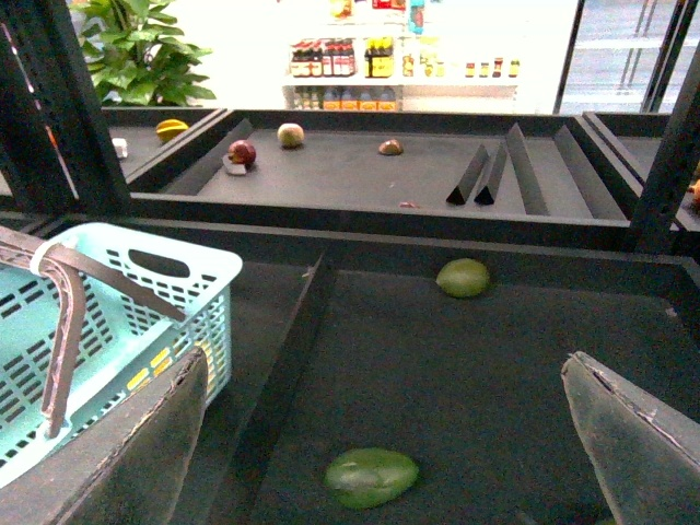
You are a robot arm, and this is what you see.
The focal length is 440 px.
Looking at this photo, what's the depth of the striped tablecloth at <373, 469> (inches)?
not in the image
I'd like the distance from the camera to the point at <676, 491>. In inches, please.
roughly 2.8 in
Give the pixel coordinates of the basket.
<208, 268>
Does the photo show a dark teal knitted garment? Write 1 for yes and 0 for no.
0
